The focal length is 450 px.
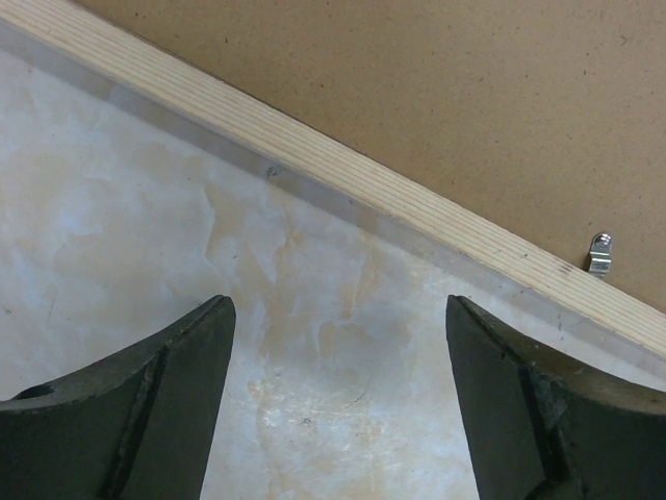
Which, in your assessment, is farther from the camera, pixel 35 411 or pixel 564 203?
pixel 564 203

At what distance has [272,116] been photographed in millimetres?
155

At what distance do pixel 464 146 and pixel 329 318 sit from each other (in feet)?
0.28

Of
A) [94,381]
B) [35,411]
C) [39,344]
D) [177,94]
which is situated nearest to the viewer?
[35,411]

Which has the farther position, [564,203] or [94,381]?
[564,203]

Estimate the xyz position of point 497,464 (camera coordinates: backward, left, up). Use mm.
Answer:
(-102, -38, -49)

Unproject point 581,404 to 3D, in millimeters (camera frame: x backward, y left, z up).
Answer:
(-67, -37, -23)

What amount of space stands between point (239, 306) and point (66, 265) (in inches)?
2.66

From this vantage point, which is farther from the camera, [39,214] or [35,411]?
[39,214]

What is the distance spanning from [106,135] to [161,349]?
10.5 centimetres

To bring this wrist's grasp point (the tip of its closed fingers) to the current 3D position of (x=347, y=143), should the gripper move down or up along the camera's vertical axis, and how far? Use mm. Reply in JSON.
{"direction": "up", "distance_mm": 59}

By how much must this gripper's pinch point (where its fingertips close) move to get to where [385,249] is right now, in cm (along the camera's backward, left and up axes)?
(-2.9, -1.9, 2.0)

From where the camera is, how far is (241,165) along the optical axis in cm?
17.2

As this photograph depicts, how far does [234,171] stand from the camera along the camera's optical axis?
0.563ft

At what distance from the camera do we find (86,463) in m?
0.07

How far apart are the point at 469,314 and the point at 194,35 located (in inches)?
5.25

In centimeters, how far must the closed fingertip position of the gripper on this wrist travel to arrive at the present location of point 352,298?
3.1

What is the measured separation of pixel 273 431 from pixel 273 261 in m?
0.07

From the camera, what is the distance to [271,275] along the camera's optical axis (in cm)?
17.7

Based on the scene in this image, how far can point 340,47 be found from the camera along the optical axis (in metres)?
0.16

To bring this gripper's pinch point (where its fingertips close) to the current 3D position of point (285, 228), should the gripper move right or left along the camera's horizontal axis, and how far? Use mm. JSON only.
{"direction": "left", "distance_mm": 21}

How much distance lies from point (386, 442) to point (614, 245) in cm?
12.3

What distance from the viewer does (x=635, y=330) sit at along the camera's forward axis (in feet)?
0.56

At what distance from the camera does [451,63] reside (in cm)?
16.6

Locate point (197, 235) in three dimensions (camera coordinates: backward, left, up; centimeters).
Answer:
(-17.3, 5.2, 0.5)

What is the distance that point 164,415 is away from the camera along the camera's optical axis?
9.3 cm

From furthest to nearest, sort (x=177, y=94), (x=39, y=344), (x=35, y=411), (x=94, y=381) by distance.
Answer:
(x=39, y=344)
(x=177, y=94)
(x=94, y=381)
(x=35, y=411)
